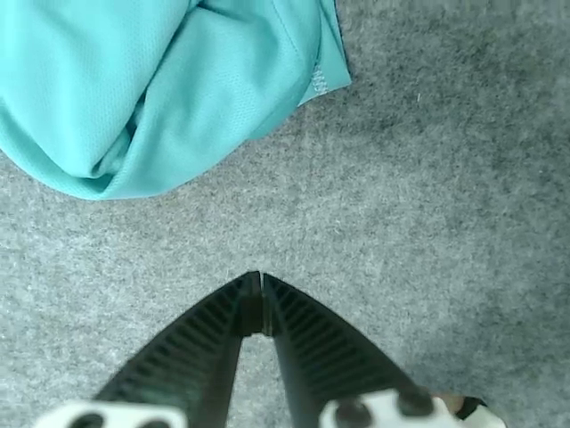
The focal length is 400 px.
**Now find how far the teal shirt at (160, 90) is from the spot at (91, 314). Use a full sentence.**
As the crow flies, the spot at (91, 314) to the teal shirt at (160, 90) is 15.3 centimeters.

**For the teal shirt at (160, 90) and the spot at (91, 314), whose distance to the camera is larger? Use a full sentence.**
Of the teal shirt at (160, 90) and the spot at (91, 314), the one farther from the camera is the spot at (91, 314).

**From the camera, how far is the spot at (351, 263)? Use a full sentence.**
The spot at (351, 263) appears at a camera distance of 22.4 centimeters.

